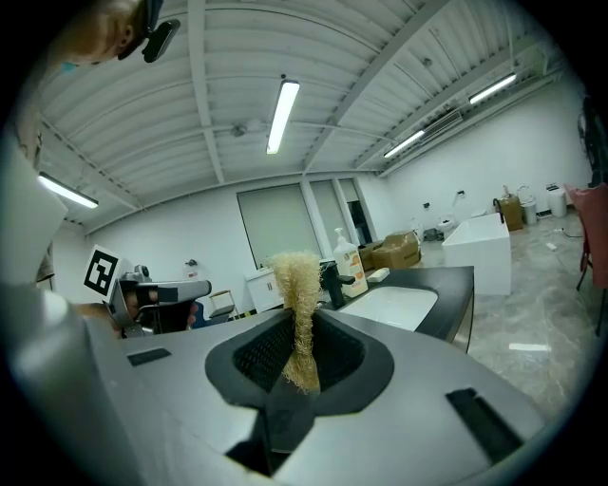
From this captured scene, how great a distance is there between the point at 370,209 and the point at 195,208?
188.28 inches

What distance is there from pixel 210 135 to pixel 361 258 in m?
3.550

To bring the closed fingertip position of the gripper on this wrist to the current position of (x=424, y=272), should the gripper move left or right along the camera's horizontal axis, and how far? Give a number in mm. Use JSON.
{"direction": "right", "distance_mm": 564}

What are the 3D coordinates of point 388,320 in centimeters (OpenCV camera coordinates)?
(27.0, 25.2, 38.3)

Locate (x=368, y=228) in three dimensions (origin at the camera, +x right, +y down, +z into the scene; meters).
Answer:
(2.135, -0.424, 4.464)

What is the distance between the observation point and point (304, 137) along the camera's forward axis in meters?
2.464

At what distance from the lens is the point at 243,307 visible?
2689 millimetres

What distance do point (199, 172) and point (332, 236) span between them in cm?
350.4

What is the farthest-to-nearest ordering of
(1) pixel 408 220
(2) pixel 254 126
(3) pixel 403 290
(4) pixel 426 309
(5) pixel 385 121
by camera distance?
1. (1) pixel 408 220
2. (5) pixel 385 121
3. (2) pixel 254 126
4. (3) pixel 403 290
5. (4) pixel 426 309

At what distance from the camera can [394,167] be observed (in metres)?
3.960

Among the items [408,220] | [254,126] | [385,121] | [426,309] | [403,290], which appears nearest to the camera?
[426,309]

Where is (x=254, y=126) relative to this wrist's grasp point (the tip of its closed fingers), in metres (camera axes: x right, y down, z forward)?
(-0.629, -1.546, 1.418)

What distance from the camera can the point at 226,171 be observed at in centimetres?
272.9

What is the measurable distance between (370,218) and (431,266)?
2.487 metres

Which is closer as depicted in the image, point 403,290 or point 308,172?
point 403,290

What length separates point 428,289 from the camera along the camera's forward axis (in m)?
0.417

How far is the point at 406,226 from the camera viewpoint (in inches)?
176.29

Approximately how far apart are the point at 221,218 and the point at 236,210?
36.6 centimetres

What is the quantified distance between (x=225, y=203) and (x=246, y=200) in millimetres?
486

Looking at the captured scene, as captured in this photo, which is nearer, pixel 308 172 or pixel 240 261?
pixel 240 261

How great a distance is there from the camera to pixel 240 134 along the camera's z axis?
1.501 metres

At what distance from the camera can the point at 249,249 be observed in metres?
2.978

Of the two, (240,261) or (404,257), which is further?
(240,261)

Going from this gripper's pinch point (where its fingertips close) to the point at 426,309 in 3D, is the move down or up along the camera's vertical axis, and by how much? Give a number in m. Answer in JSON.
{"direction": "down", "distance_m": 0.157}

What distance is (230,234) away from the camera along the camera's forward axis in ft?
9.427

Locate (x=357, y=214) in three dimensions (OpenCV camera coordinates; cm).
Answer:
(179.1, -89.2, 449.6)

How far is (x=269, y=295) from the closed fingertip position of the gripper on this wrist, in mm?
2575
